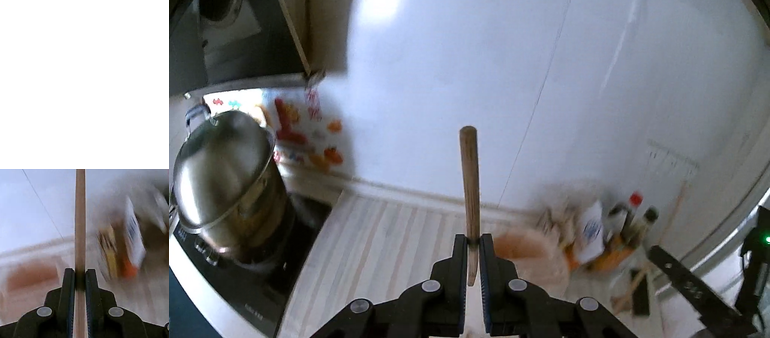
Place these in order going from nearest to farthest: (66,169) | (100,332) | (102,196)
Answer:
(100,332)
(66,169)
(102,196)

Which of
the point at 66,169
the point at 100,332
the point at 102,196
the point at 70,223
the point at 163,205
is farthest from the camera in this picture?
the point at 70,223

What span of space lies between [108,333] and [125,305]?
366 millimetres

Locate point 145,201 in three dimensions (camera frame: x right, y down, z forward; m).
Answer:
(0.132, -0.108, 0.385)

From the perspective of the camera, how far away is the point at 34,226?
0.484 metres

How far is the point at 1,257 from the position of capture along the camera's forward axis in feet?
1.901

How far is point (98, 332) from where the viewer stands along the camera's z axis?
76 millimetres

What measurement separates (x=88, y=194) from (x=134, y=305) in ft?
0.892

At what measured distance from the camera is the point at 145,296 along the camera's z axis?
41.9 centimetres

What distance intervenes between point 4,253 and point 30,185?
0.278 metres

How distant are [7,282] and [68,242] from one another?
0.260m

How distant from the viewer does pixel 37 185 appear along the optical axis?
1.244 feet

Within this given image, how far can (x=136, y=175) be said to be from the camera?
0.372m

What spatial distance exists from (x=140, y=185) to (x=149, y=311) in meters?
0.280

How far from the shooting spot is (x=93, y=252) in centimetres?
53.2

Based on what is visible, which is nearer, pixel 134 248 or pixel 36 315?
pixel 36 315

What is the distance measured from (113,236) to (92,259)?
0.162 m

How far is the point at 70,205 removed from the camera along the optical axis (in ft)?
1.425

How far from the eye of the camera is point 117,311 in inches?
3.27

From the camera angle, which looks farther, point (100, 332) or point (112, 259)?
point (112, 259)

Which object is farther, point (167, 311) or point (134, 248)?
point (167, 311)

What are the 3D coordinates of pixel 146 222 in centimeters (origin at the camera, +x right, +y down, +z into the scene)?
(13.0, -6.2, 38.1)

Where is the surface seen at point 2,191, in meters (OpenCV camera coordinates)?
(-0.185, -0.135, 0.382)
